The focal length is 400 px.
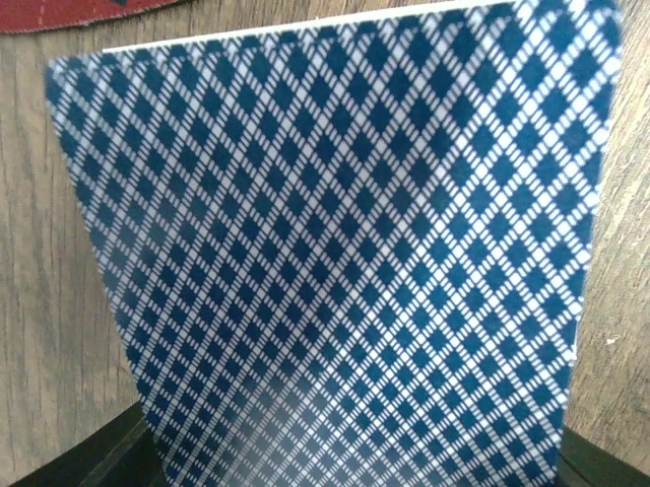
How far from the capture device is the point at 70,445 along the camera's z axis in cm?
13.8

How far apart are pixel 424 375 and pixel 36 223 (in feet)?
0.382

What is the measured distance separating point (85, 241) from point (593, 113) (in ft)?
0.394

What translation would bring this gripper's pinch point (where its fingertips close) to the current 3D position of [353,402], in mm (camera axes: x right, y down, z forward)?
(3, -12, -38)

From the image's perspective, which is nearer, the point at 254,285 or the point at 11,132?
the point at 254,285

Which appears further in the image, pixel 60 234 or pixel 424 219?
pixel 60 234

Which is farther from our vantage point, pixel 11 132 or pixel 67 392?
pixel 67 392

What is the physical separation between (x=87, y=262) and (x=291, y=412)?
3.40 inches

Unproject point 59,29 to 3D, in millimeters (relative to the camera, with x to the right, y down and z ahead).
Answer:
(-65, -52, 95)

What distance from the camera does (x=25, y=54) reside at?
0.323ft

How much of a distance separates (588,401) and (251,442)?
0.084 metres

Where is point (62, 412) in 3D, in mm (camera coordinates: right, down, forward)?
(-91, 56, 134)

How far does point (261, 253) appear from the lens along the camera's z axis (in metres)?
0.050

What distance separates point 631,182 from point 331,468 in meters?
0.081

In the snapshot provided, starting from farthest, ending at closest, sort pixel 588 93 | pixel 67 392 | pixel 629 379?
pixel 67 392, pixel 629 379, pixel 588 93

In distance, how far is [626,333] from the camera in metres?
0.090

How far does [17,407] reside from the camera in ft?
0.450

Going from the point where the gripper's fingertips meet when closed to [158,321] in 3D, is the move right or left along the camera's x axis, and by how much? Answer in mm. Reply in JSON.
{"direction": "left", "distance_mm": 25}

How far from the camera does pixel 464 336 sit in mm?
51

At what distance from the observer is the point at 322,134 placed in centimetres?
4.4

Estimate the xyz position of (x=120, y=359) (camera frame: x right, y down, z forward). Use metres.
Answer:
(-0.064, 0.035, 0.122)

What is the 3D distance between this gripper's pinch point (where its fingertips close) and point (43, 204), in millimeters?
95

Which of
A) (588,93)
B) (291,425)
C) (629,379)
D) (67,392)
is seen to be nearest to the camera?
(588,93)

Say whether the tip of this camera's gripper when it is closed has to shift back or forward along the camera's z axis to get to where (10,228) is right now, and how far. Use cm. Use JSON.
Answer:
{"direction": "forward", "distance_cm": 2.0}

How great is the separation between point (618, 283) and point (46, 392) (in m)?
0.170

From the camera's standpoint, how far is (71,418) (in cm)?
13.4

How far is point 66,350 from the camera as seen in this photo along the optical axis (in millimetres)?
125
